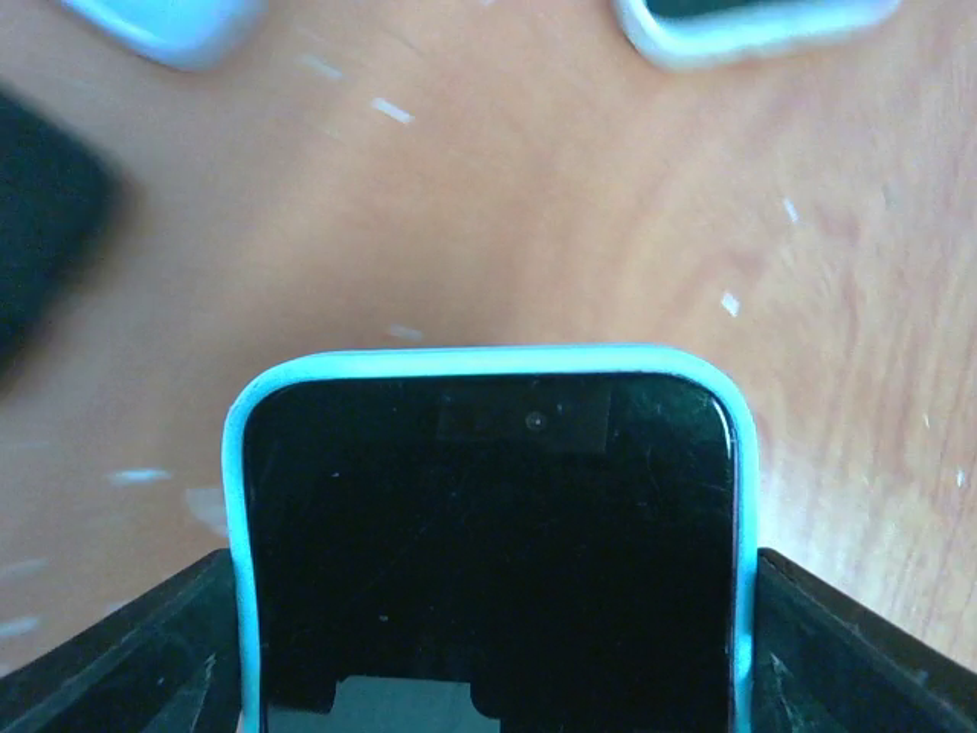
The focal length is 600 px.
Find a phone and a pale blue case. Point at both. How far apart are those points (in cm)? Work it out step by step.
Phone: pixel (486, 541), depth ≈ 8.4 cm
Pale blue case: pixel (490, 359), depth ≈ 8.3 cm
Gap across the image ≈ 2.6 cm
Depth gap = 8.4 - 8.3 = 0.1 cm
Total distance = √(gap across the image² + depth gap²) = √(2.6² + 0.1²) = 2.6 cm
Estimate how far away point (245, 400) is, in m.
0.09
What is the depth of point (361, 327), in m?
0.15
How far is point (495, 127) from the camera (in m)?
0.16
